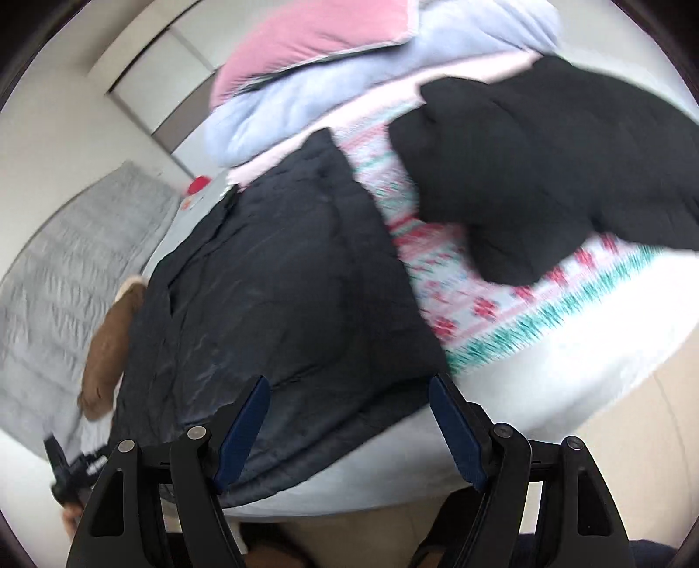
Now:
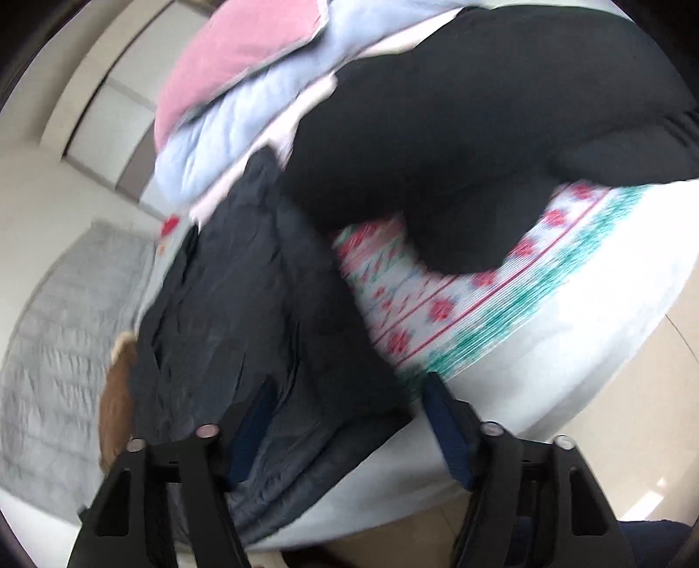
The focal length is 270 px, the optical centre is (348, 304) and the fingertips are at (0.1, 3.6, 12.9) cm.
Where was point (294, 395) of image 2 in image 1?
[345, 354]
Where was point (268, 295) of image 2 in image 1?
[324, 264]
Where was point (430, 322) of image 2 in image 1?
[473, 317]
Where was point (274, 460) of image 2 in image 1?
[306, 412]
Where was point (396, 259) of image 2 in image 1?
[450, 259]
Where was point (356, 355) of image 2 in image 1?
[412, 328]
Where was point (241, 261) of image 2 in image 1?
[293, 228]
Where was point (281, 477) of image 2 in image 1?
[307, 432]
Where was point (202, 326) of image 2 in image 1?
[236, 280]
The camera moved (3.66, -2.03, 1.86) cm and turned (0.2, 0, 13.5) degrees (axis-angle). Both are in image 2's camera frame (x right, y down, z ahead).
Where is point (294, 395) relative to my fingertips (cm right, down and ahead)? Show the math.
Match in image 1: (345, 354)
Lens distortion: small
Without the rotation = (345, 354) rotated by (-0.2, 0, -13.5) degrees = (357, 354)
Shift in x = 357 - 294 = 63 px
Pixels from centre = 357 - 348 = 9 px
Depth = (focal length * move right - pixels from centre * move ahead) / shift = (270 * 3.66 - 9 * 1.86) / 63 = (988.2 - 16.74) / 63 = 971.46 / 63 = 15.4 cm
Right of the camera ≈ -3.3 cm
Down from the camera ≈ 5.5 cm
From the fingertips = (right, down, depth) - fingertips = (-3.3, 5.5, 15.4) - (0.1, 3.6, 12.9) = (-3.4, 1.9, 2.5) cm
If I closed now, would that point be between the fingertips? no
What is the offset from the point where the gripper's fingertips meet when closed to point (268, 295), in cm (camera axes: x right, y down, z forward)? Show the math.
Match in image 1: (324, 264)
Lens distortion: small
Without the rotation = (324, 264) rotated by (-0.2, 0, -13.5) degrees = (315, 272)
Shift in x = 315 - 268 = 47 px
Pixels from centre = 315 - 348 = -33 px
Depth = (focal length * move right - pixels from centre * move ahead) / shift = (270 * 3.66 - (-33) * 1.86) / 47 = (988.2 - (-61.38)) / 47 = 1049.58 / 47 = 22.3 cm
Right of the camera ≈ -6.9 cm
Down from the camera ≈ -0.7 cm
From the fingertips = (right, down, depth) - fingertips = (-6.9, -0.7, 22.3) - (0.1, 3.6, 12.9) = (-7.0, -4.3, 9.4) cm
If I closed now, would that point be between the fingertips? no
